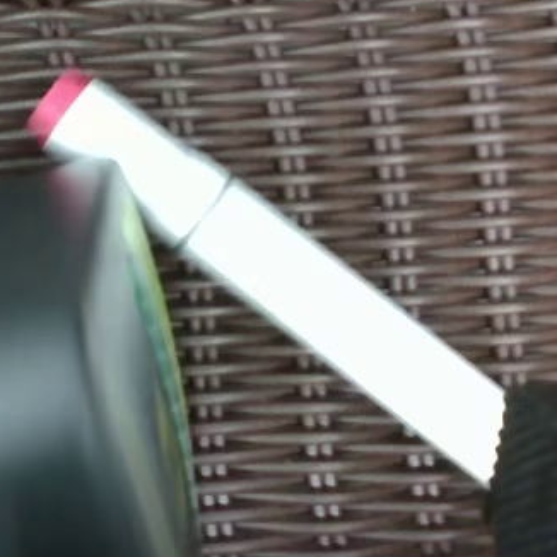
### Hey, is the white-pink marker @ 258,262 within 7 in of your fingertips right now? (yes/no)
Yes.

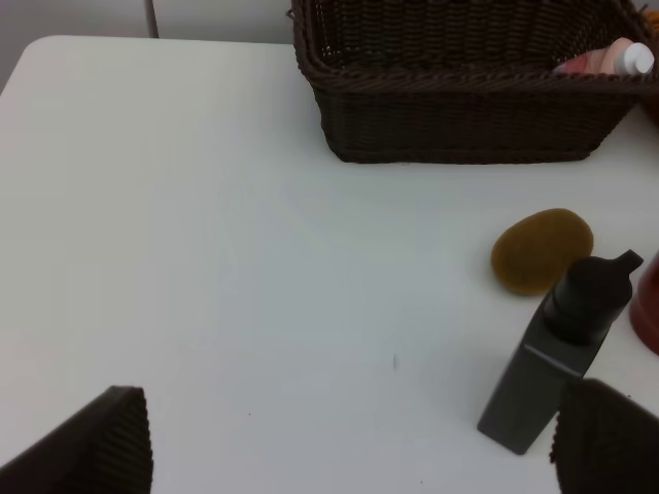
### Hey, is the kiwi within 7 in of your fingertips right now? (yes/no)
No.

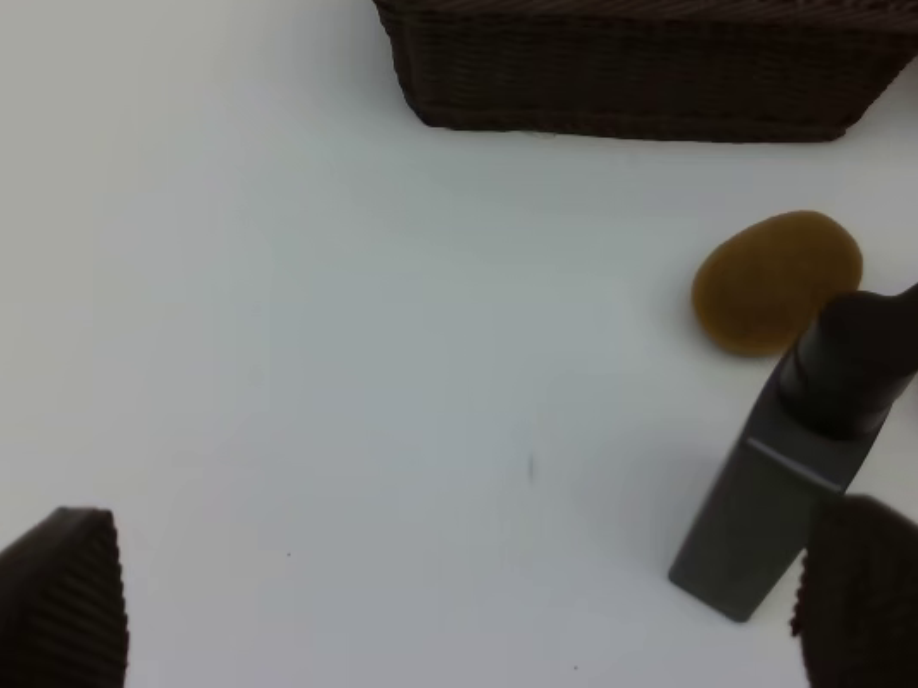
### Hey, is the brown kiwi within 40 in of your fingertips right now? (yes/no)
Yes.

